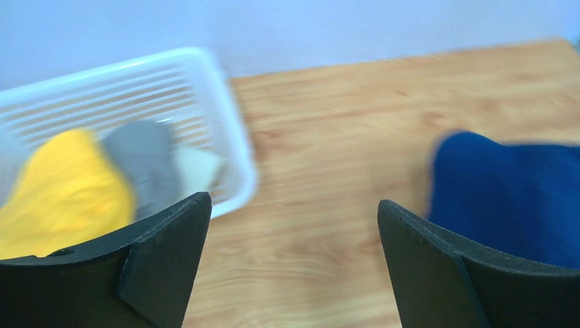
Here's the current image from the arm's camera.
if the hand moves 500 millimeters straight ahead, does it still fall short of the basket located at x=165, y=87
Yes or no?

No

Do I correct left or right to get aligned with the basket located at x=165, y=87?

left

